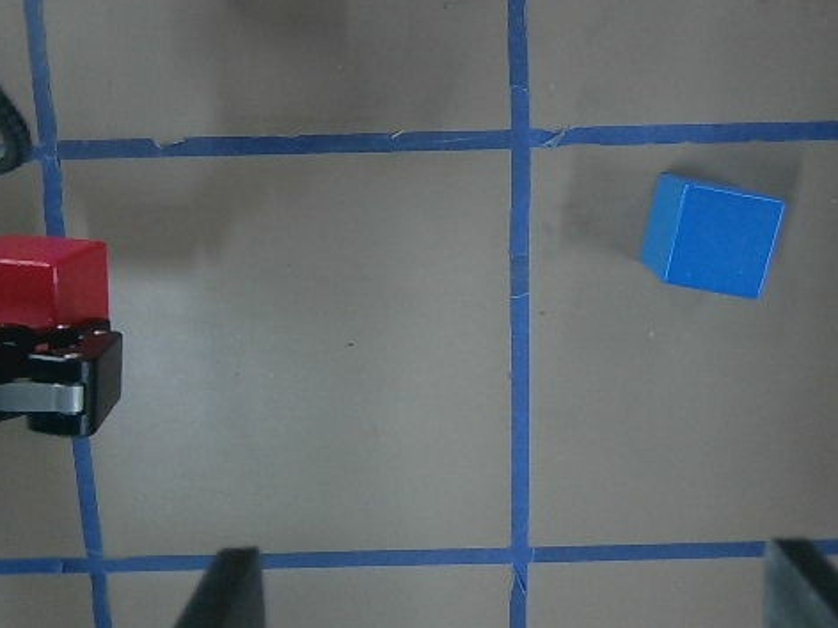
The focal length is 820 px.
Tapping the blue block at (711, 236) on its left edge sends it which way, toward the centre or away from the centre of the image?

Away from the centre

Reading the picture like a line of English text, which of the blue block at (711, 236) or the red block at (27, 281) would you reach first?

The red block

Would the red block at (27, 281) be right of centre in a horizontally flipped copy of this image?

Yes

